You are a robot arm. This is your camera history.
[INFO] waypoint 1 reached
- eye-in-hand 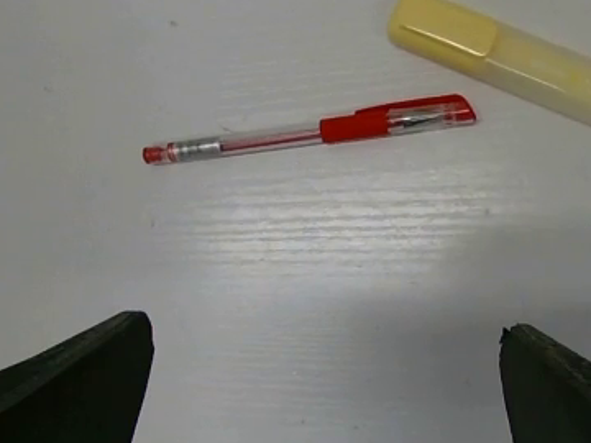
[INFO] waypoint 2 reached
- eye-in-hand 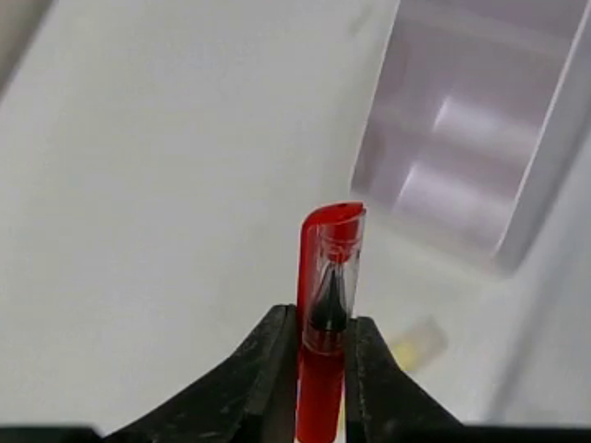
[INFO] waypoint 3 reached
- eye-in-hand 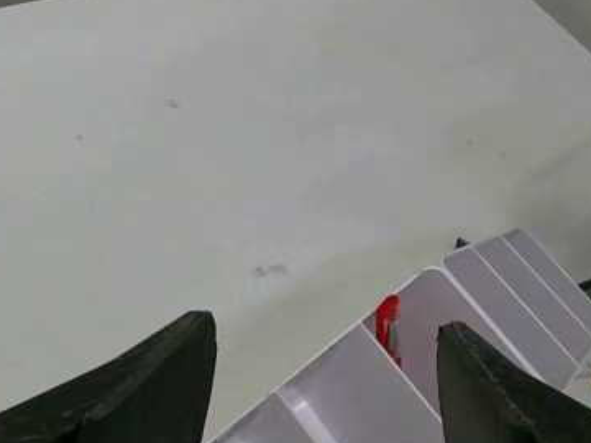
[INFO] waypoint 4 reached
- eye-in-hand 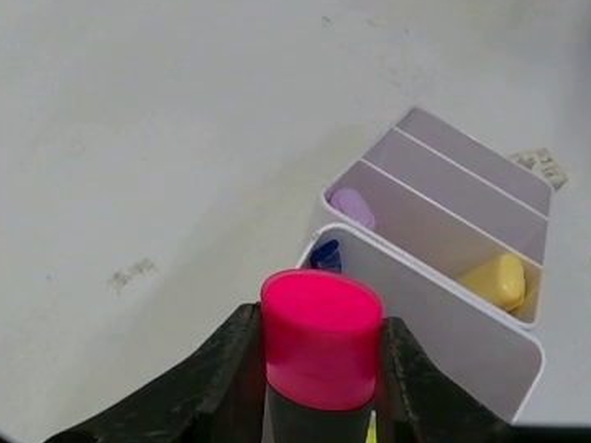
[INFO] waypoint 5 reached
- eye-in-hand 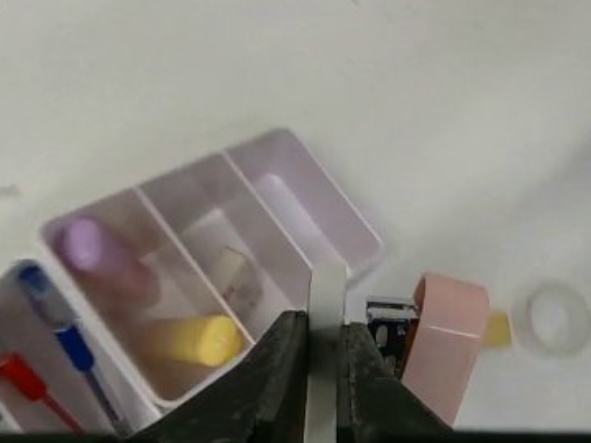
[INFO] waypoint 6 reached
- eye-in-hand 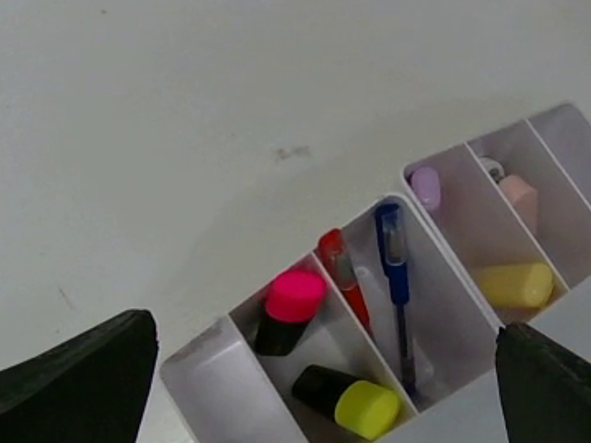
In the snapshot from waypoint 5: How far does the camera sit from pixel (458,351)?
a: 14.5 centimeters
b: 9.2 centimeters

a: 14.5 centimeters

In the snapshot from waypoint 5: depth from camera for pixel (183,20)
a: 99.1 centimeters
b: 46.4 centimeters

b: 46.4 centimeters

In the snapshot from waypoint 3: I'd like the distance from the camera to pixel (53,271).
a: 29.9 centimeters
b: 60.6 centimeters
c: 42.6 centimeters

c: 42.6 centimeters

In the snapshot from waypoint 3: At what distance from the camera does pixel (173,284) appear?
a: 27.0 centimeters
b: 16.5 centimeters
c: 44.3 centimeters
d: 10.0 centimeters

c: 44.3 centimeters

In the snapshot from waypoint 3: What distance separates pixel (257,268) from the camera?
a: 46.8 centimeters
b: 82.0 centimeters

a: 46.8 centimeters

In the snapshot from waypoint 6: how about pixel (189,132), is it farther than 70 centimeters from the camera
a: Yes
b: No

b: No

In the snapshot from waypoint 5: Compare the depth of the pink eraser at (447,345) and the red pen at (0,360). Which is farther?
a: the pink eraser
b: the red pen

b: the red pen

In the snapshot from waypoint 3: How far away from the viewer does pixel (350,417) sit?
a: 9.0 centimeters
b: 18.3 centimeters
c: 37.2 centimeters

c: 37.2 centimeters

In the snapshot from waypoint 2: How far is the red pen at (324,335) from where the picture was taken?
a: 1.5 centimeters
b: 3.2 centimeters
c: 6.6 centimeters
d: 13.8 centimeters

d: 13.8 centimeters

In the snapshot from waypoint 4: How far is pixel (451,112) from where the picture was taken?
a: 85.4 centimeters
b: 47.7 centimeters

b: 47.7 centimeters

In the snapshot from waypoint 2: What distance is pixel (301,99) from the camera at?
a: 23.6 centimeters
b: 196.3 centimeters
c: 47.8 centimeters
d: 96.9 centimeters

c: 47.8 centimeters

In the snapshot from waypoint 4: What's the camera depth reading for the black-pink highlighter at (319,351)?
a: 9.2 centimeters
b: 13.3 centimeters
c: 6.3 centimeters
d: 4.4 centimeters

b: 13.3 centimeters

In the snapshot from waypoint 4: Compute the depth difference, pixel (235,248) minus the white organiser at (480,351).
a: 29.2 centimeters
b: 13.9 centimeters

b: 13.9 centimeters

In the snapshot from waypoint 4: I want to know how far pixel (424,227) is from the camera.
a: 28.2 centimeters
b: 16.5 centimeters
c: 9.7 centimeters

a: 28.2 centimeters

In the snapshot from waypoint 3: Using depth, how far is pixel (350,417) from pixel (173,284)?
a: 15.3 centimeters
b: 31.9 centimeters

a: 15.3 centimeters

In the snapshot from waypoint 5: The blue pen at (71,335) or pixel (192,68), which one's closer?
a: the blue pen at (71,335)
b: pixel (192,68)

a: the blue pen at (71,335)

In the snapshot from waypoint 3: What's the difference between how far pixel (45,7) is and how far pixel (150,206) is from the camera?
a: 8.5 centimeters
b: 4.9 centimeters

a: 8.5 centimeters

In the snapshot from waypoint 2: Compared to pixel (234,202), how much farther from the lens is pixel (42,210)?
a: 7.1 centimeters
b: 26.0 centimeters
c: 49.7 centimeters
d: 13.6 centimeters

a: 7.1 centimeters

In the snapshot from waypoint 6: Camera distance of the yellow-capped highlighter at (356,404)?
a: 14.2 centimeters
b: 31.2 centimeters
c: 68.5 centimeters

b: 31.2 centimeters

